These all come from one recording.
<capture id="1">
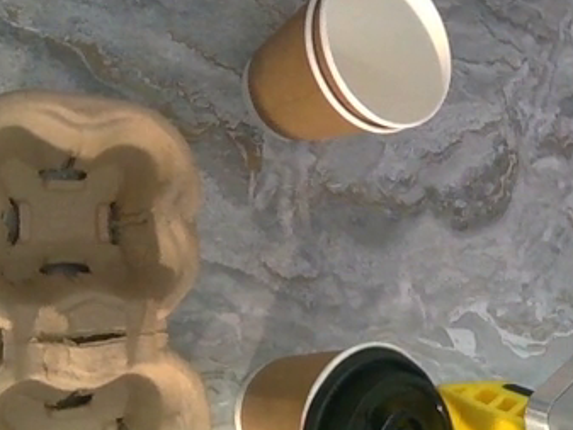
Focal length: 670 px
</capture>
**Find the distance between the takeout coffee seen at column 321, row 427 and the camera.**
301mm

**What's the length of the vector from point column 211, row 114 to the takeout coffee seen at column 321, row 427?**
196mm

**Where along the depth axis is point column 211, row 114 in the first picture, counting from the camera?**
405mm

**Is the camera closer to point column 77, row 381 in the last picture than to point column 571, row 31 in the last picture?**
yes

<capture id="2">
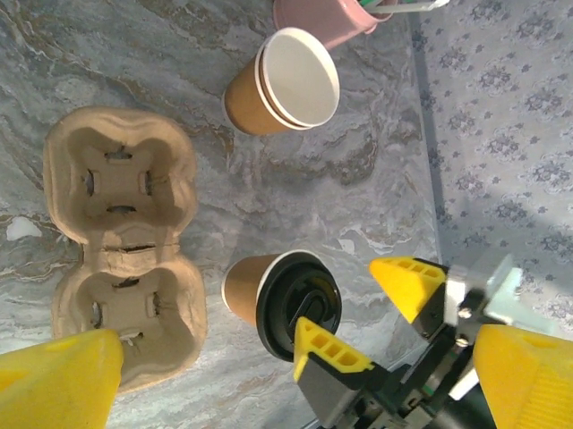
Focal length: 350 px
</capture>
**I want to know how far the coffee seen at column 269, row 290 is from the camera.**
287mm

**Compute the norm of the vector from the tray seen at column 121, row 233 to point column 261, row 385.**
244mm

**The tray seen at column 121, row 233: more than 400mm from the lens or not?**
no

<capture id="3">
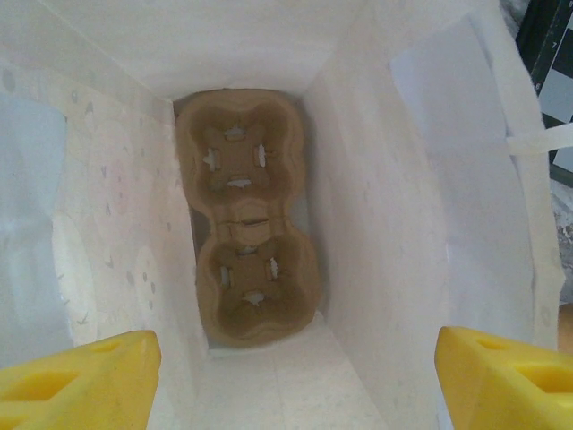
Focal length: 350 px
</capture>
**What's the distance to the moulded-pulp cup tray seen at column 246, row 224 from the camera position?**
296mm

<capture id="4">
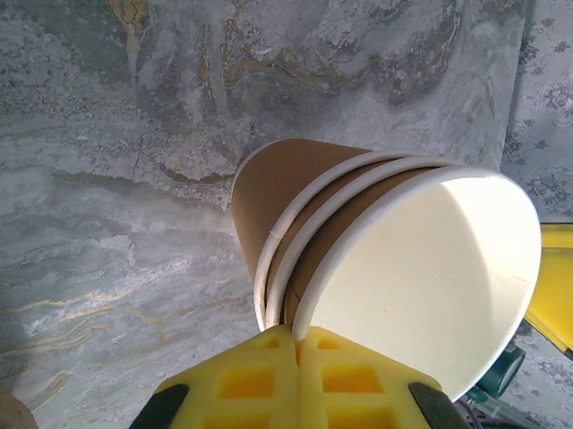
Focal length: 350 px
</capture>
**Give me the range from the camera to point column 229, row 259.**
198mm

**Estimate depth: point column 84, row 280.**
151mm

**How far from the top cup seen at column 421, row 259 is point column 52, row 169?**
144mm

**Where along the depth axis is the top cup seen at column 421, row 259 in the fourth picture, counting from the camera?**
133mm

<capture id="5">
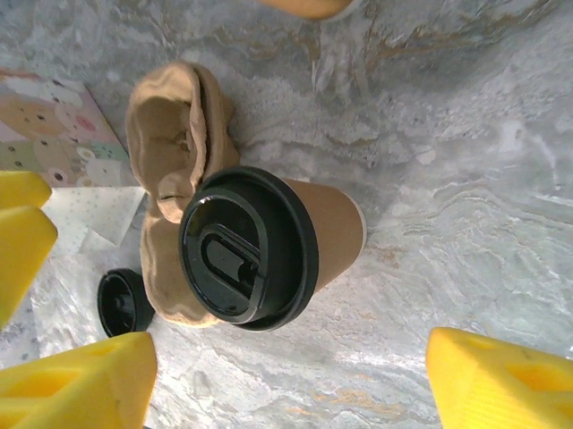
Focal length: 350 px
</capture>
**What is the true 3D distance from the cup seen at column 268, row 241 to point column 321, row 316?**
143mm

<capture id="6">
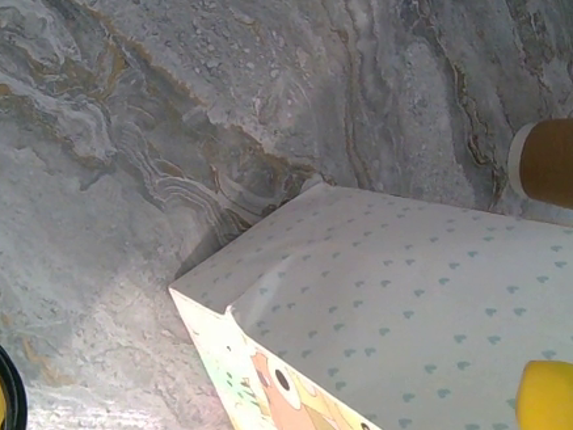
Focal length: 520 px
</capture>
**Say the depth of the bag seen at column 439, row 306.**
176mm

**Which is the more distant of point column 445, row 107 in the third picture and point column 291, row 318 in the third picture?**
point column 291, row 318 in the third picture

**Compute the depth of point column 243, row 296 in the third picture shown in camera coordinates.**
344mm

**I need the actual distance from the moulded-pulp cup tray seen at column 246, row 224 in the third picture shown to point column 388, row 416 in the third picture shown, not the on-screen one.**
173mm

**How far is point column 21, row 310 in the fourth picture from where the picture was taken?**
139mm

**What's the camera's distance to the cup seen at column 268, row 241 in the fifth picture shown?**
155mm

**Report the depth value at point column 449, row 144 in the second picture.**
676mm

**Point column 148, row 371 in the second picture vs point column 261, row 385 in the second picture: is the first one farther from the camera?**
no

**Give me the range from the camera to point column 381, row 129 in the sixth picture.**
331mm

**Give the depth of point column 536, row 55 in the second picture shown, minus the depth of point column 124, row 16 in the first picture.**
163mm

